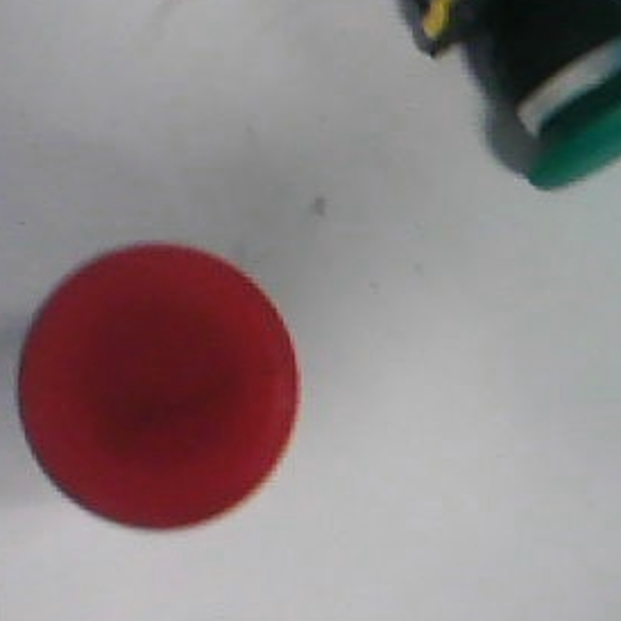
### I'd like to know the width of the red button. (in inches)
1.5 in.

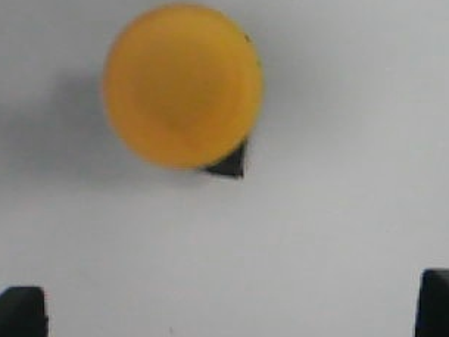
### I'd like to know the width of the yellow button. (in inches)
1.5 in.

